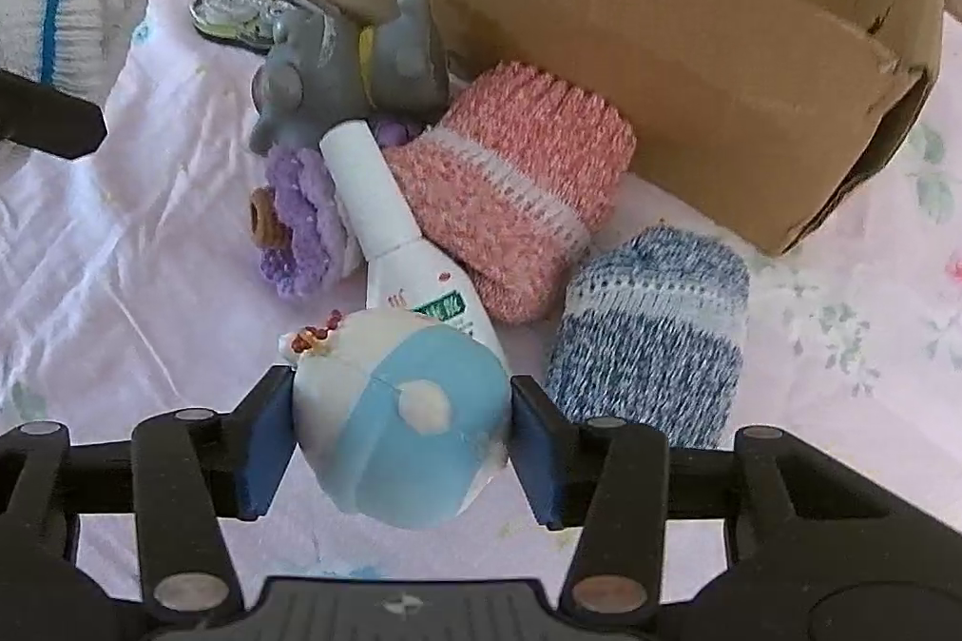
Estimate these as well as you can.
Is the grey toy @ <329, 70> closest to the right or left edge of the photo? left
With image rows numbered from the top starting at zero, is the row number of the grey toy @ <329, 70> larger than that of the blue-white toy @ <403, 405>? no
